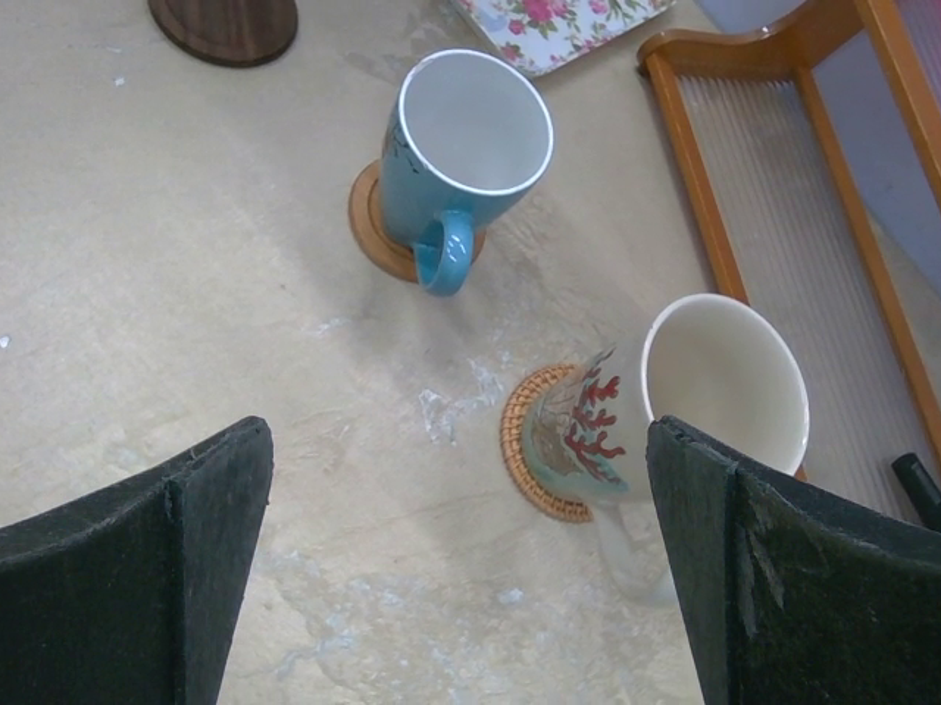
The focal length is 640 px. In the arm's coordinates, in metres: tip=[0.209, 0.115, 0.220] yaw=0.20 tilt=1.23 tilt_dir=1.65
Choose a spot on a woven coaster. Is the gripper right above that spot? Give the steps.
Woven coaster: at (515, 442)
Spot straight below the gripper: (331, 509)
Gap right in the image ≈ 0.108 m
Gap up in the image ≈ 0.043 m
Image right, in the arm's axes = (cos(yaw), sin(yaw)) = (cos(0.20), sin(0.20)) = (0.980, 0.199)
Image up, in the arm's axes = (-sin(yaw), cos(yaw)) = (-0.199, 0.980)
Move = gap right * image right + gap up * image up = 0.108 * (0.980, 0.199) + 0.043 * (-0.199, 0.980) = (0.097, 0.064) m
New position = tip + move = (0.209, 0.115) + (0.097, 0.064) = (0.306, 0.179) m
Length of the move = sqrt(0.097^2 + 0.064^2) = 0.116 m
Lined up (within 0.02 m)? 0.116 >= 0.02, so no
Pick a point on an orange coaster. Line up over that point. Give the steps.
Orange coaster: at (372, 223)
Spot straight below the gripper: (331, 509)
Gap right in the image ≈ 0.012 m
Gap up in the image ≈ 0.172 m
Image right, in the arm's axes = (cos(yaw), sin(yaw)) = (cos(0.20), sin(0.20)) = (0.980, 0.199)
Image up, in the arm's axes = (-sin(yaw), cos(yaw)) = (-0.199, 0.980)
Move = gap right * image right + gap up * image up = 0.012 * (0.980, 0.199) + 0.172 * (-0.199, 0.980) = (-0.022, 0.171) m
New position = tip + move = (0.209, 0.115) + (-0.022, 0.171) = (0.187, 0.286) m
Length of the move = sqrt((-0.022)^2 + 0.171^2) = 0.172 m
Already lined up (within 0.02 m)? 0.172 >= 0.02, so no
